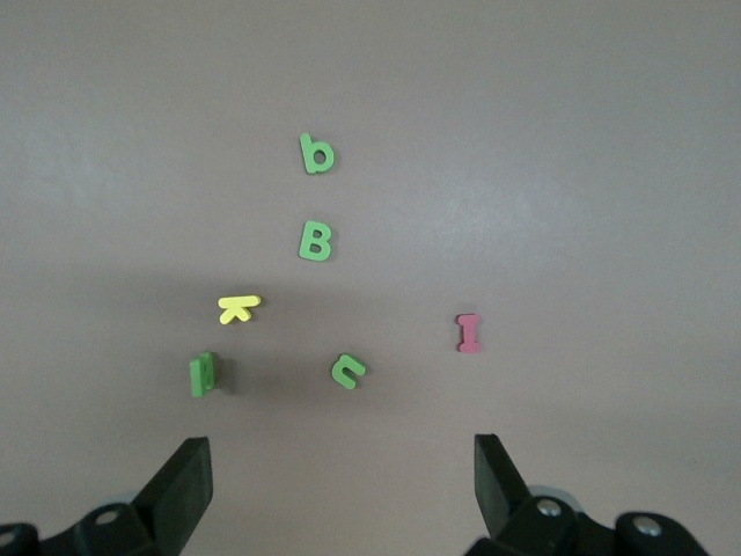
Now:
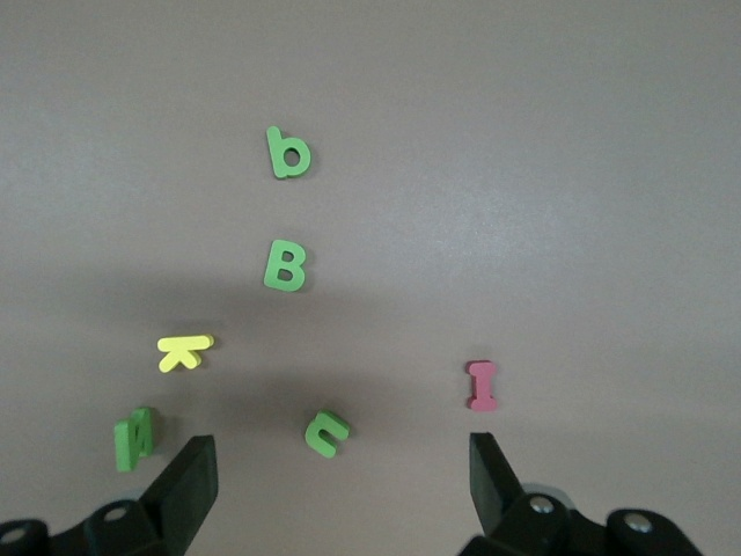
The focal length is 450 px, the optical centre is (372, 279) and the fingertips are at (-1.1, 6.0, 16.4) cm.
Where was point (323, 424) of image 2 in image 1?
[346, 363]
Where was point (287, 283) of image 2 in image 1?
[317, 254]
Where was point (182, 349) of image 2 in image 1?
[237, 306]
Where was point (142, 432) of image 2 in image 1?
[208, 370]
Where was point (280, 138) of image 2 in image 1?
[310, 142]
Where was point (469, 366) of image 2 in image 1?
[458, 318]
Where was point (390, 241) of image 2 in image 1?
[396, 221]
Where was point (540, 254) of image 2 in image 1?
[513, 230]
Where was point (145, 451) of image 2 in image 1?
[210, 385]
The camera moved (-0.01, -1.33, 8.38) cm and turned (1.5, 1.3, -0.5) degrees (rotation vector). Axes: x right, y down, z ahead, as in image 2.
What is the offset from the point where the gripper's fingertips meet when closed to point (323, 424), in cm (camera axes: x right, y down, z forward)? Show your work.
Same point in image 1: (346, 363)
Lens distortion: small
Corrected for the turn = (346, 363) rotated by (-1.5, -1.3, 0.5) degrees = (335, 375)
Shift in y = 375 - 424 = -49 px
Pixels from centre = 375 - 279 = 96 px
Depth = (focal length * move down - pixels from centre * move ahead) / shift = (450 * (-1.33) - 96 * 8.38) / (-49) = (-598.5 - 804.48) / (-49) = -1402.98 / (-49) = 28.6 cm
Right of the camera = (x - centre x) * depth / focal length = (323 - 372) * 28.6 / 450 = -3.1 cm
Down from the camera = (y - centre y) * depth / focal length = (424 - 279) * 28.6 / 450 = 9.2 cm
From the fingertips = (right, down, depth) - fingertips = (-3.1, 9.2, 28.6) - (-1.1, 6.0, 16.4) = (-2.0, 3.2, 12.2) cm
Between the fingers? no
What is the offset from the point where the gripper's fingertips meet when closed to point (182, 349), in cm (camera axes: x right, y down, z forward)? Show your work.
Same point in image 1: (237, 306)
Lens distortion: small
Corrected for the turn = (237, 306) rotated by (-1.5, -1.3, 0.5) degrees = (225, 317)
Shift in x = 225 - 182 = 43 px
Pixels from centre = 225 - 372 = -147 px
Depth = (focal length * move right - pixels from centre * move ahead) / shift = (450 * (-0.01) - (-147) * 8.38) / 43 = (-4.5 - (-1231.86)) / 43 = 1227.36 / 43 = 28.5 cm
Right of the camera = (x - centre x) * depth / focal length = (182 - 372) * 28.5 / 450 = -12.0 cm
Down from the camera = (y - centre y) * depth / focal length = (349 - 279) * 28.5 / 450 = 4.4 cm
From the fingertips = (right, down, depth) - fingertips = (-12.0, 4.4, 28.5) - (-1.1, 6.0, 16.4) = (-10.9, -1.6, 12.1) cm
Between the fingers? no
